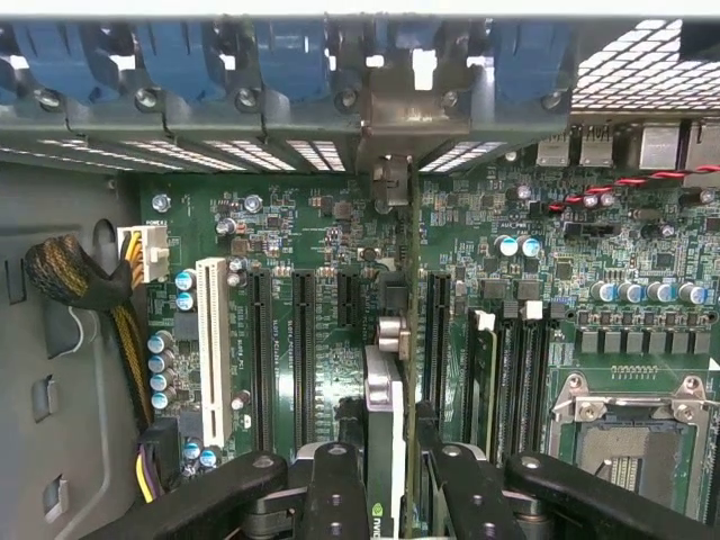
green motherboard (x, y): column 326, row 371
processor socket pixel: column 635, row 433
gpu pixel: column 384, row 410
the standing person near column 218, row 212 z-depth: Not in view
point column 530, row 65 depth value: 7.7 centimeters
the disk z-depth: Disk not visible
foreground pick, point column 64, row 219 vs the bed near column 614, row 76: Not in view
